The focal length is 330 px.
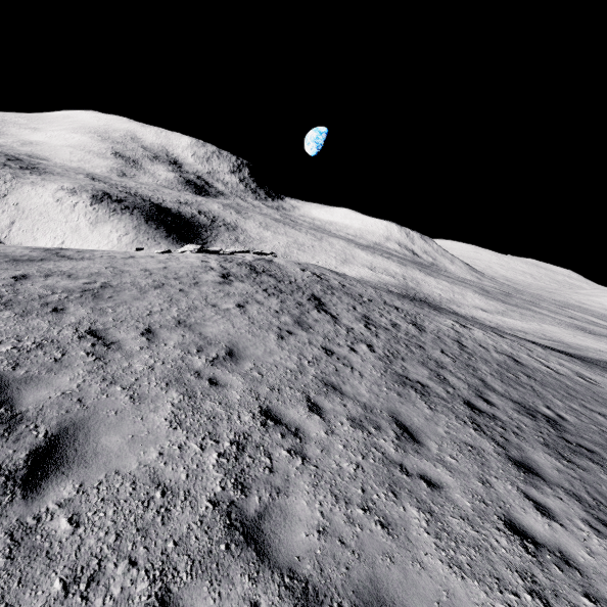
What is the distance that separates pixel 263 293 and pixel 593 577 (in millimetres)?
11821

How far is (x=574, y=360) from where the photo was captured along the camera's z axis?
20.5 meters

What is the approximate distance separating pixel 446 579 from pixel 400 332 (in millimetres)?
10801

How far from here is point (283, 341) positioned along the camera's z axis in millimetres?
9333

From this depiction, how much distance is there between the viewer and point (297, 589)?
326 cm

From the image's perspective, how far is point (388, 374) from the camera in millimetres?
9180

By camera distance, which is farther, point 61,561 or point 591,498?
point 591,498

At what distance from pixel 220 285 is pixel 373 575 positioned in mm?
11175

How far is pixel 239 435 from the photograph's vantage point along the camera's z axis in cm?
513

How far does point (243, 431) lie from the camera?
524 centimetres

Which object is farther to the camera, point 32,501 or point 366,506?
point 366,506

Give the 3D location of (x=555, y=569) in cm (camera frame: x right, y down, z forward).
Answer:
(333, 351, 430)

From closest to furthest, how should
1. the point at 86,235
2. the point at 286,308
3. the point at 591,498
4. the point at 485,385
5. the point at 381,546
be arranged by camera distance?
1. the point at 381,546
2. the point at 591,498
3. the point at 485,385
4. the point at 286,308
5. the point at 86,235

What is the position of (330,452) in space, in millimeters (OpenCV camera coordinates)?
(447, 2410, 5340)

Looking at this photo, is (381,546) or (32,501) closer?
(32,501)

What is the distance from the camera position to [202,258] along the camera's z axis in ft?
63.5

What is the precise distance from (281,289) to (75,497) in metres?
12.5

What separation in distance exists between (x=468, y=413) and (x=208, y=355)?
6.51 meters

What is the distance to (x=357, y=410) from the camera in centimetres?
683

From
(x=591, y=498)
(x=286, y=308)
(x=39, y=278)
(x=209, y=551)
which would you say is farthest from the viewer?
(x=286, y=308)

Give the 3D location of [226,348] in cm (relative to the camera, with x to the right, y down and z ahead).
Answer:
(-183, 109, 790)

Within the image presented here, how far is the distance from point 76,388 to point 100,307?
363cm

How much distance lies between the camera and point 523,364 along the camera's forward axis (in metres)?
14.9
